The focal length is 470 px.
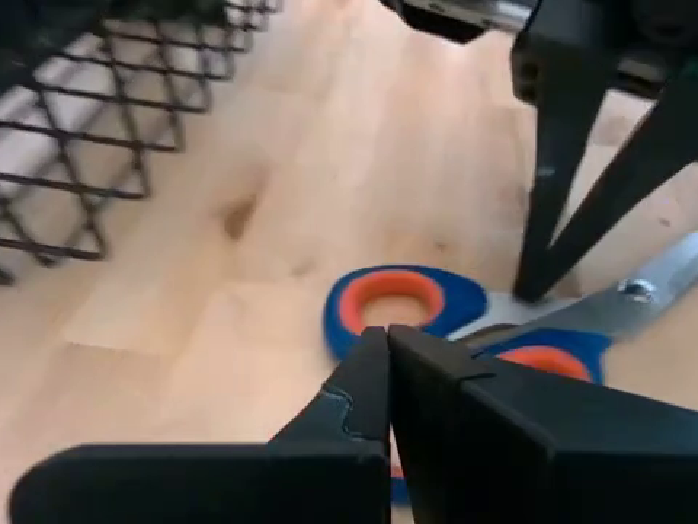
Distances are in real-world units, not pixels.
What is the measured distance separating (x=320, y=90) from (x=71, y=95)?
14.4cm

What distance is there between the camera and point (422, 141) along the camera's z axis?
233 millimetres

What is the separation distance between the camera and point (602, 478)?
3.5 centimetres

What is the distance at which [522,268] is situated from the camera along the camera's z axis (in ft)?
0.539

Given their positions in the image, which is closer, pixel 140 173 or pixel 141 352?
pixel 141 352

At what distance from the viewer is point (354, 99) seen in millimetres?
264

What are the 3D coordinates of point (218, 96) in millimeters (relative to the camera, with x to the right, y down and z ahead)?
(-75, -95, 273)

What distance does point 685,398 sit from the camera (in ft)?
0.445

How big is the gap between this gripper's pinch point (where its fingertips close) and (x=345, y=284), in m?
0.062

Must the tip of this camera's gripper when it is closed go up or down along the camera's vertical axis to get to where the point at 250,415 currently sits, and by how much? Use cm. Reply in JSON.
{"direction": "down", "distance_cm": 2.5}

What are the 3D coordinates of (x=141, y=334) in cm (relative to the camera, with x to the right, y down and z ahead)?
(-7.0, 2.4, 15.9)

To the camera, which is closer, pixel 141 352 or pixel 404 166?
pixel 141 352

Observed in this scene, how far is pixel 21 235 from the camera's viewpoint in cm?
19.1

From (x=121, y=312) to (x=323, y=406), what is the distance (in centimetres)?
12.5

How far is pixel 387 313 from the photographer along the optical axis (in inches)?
6.46

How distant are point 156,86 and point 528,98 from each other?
22.0 cm

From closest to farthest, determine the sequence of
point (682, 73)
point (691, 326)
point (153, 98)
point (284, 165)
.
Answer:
point (682, 73), point (691, 326), point (284, 165), point (153, 98)

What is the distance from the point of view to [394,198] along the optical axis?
205 millimetres

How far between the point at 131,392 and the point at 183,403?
0.058 ft

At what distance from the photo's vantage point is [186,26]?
334 millimetres

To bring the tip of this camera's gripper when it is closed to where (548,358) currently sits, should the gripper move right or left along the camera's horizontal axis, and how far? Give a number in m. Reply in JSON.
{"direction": "right", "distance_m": 0.050}

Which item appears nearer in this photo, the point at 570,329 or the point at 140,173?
the point at 570,329

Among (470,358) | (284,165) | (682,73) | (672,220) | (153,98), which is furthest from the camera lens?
(153,98)

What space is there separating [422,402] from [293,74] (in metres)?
0.255

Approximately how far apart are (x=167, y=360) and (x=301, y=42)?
0.808 ft

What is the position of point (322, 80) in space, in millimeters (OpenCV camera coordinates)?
(-16, -108, 282)

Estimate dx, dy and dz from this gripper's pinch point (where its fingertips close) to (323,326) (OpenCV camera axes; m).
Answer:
(-0.020, 0.002, 0.049)
